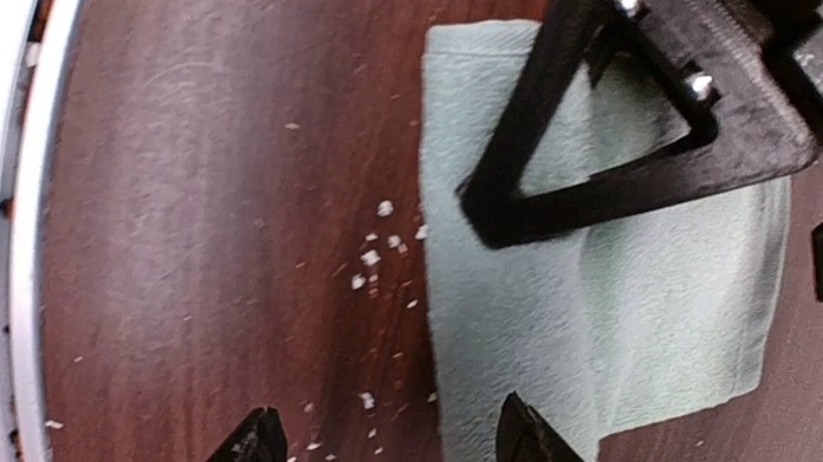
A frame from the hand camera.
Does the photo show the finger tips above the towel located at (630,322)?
no
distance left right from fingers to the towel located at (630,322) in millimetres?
80 mm right
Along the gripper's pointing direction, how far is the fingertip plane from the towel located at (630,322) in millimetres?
46 mm
